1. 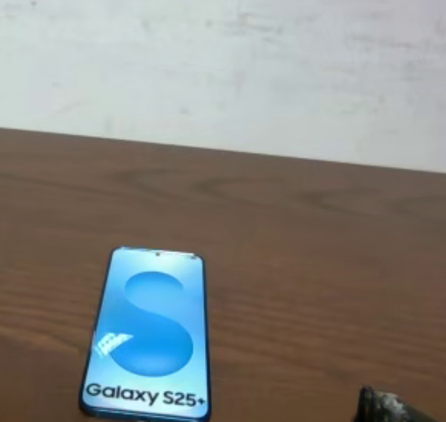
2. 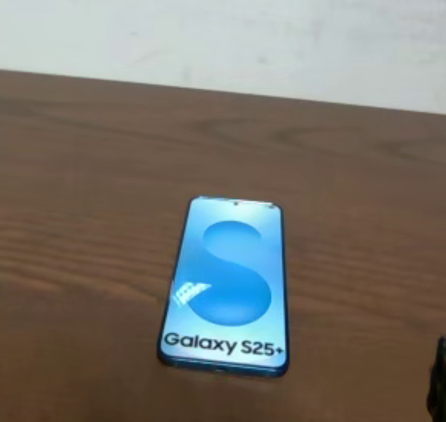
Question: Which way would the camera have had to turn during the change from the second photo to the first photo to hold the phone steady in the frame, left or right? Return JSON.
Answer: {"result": "left"}

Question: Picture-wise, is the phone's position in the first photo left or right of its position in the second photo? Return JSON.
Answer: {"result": "left"}

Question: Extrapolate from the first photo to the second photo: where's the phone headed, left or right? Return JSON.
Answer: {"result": "right"}

